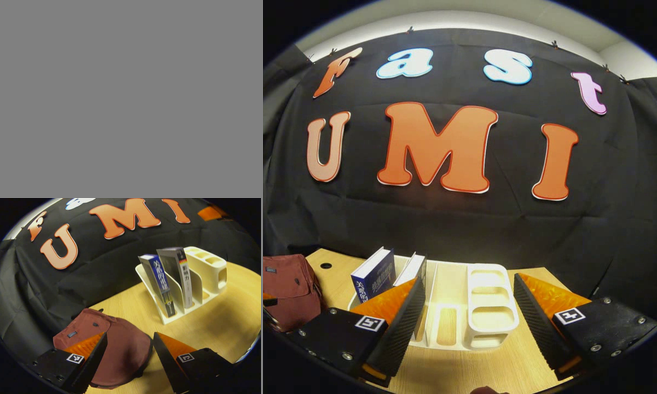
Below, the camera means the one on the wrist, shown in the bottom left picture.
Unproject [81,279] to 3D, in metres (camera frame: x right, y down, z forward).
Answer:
(-0.324, -0.121, 0.564)

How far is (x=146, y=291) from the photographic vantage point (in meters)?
0.58

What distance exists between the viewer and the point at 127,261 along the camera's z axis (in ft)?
1.81

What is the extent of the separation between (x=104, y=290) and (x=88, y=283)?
130 mm

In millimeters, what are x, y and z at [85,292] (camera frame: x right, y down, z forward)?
(-320, -34, 627)

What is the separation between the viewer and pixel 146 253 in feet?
1.77

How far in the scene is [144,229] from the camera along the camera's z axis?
43.0 cm

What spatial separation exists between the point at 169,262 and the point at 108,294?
1.670ft

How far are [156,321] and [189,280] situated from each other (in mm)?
213

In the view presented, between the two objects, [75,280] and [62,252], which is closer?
[62,252]

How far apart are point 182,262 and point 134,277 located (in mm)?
428

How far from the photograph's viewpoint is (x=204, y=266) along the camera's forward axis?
10.80 inches

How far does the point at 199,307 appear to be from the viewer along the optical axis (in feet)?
0.99

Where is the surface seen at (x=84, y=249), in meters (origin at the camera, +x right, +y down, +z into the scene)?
(-0.264, -0.307, 0.440)

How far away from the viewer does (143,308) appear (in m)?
0.47

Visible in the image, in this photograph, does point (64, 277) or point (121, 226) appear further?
point (64, 277)

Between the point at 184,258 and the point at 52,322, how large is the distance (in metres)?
0.84

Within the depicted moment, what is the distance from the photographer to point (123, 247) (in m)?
0.49

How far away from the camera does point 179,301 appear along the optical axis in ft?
1.02

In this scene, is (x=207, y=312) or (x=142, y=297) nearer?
(x=207, y=312)

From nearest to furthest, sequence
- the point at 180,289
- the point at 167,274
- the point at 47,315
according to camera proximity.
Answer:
1. the point at 180,289
2. the point at 167,274
3. the point at 47,315

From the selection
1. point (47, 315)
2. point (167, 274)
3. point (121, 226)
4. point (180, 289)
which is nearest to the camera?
point (180, 289)

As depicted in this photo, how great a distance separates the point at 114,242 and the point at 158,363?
0.65m
